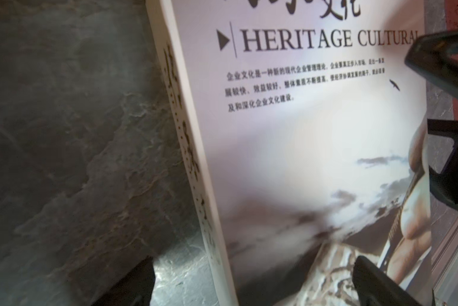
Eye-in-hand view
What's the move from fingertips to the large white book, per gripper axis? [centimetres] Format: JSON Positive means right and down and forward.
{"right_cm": 2.0, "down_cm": -6.9, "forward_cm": 3.0}

